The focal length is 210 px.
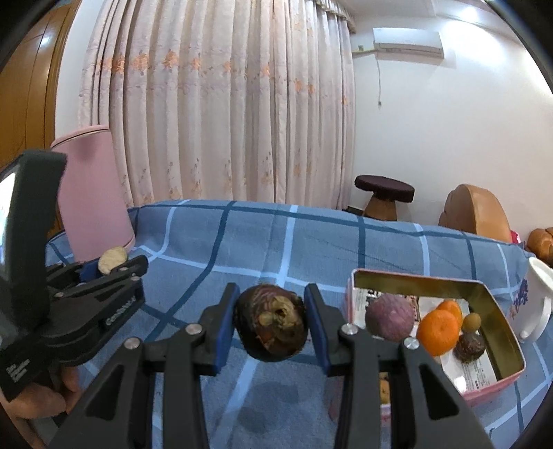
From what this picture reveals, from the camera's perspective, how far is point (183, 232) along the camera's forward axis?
0.33 m

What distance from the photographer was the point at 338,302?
0.750ft

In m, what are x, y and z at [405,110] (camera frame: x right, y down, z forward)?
(1.475, -1.370, 1.647)

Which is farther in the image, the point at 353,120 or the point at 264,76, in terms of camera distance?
the point at 353,120

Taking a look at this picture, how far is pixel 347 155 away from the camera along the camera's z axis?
2.13 m

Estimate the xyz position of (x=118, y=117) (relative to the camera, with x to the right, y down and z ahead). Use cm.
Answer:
(-64.7, -51.0, 62.3)

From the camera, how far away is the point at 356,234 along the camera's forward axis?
28.5cm

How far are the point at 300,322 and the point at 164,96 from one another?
3.544 ft

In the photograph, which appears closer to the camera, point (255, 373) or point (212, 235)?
point (255, 373)

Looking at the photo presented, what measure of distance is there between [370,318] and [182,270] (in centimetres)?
24.5

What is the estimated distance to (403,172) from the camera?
197.2 cm

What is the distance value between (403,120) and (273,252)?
2412 millimetres

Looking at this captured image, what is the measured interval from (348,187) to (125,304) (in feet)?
8.51

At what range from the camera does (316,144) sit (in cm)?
174.5

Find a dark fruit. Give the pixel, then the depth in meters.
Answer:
[271,323], 0.095 meters

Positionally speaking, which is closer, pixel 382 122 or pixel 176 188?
pixel 176 188

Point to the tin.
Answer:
(498, 376)

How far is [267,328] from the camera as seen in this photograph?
0.306 ft

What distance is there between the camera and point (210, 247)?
0.31m
